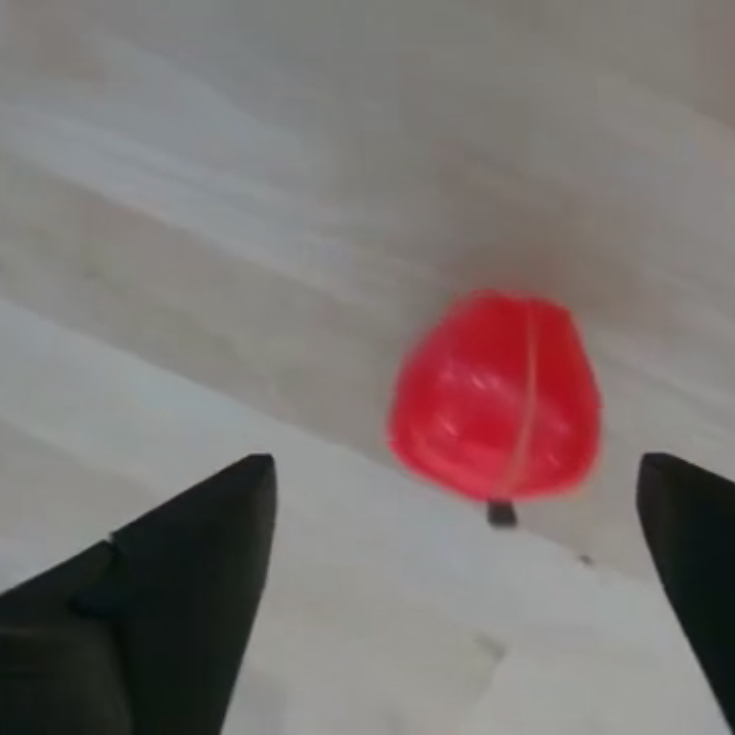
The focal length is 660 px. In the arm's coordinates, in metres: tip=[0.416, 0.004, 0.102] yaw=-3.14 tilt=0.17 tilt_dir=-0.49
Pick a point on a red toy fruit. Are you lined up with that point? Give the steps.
Red toy fruit: pixel (495, 425)
Where the gripper would land: (480, 388)
Error right in the image ~ 0.004 m
Error up in the image ~ -0.009 m
Image right, in the arm's axes = (cos(yaw), sin(yaw)) = (cos(-3.14), sin(-3.14)) = (-1.000, -0.002)
Image up, in the arm's axes = (-sin(yaw), cos(yaw)) = (0.002, -1.000)
Move = error right * image right + error up * image up = 0.004 * (-1.000, -0.002) + (-0.009) * (0.002, -1.000) = (-0.004, 0.009) m
Target = tip + move = (0.416, 0.004) + (-0.004, 0.009) = (0.412, 0.013) m
Distance to move = sqrt((-0.004)**2 + 0.009**2) = 0.010 m
Lined up (within 0.02 m)? 0.010 < 0.02, so yes
